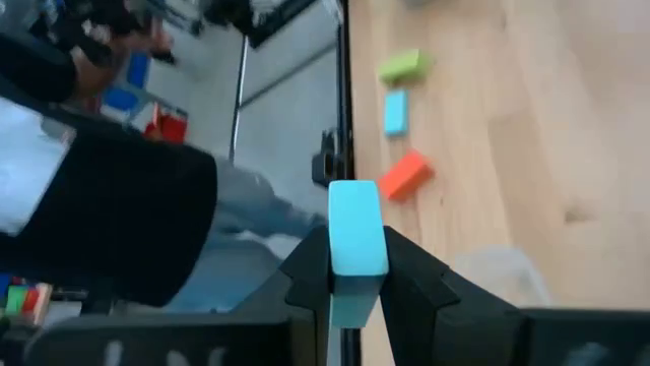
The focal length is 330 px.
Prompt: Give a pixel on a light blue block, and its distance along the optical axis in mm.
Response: <355, 239>, 90 mm

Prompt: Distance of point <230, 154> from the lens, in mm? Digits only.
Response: 2490

